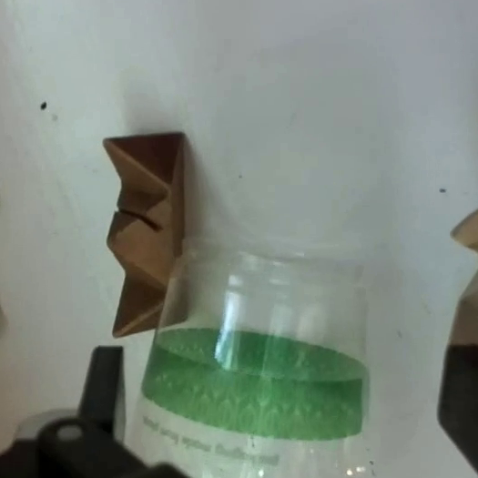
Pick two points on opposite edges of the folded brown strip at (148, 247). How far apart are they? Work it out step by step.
Actual span ≈ 6.1 cm
Endpoints: (144, 135), (151, 329)
Span in pixels = √((151 - 144)² + (329 - 135)²) = 194 px
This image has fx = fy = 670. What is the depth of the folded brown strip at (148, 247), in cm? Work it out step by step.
Distance from the camera = focal length · actual span / span in pixels = 670 · 6.1 / 194 = 21.1 cm
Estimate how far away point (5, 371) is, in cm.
24.7
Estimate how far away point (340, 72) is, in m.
0.195
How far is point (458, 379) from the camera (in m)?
0.153
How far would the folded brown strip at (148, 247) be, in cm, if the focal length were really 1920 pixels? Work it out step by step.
Distance from the camera = focal length · actual span / span in pixels = 1920 · 6.1 / 194 = 60.4 cm
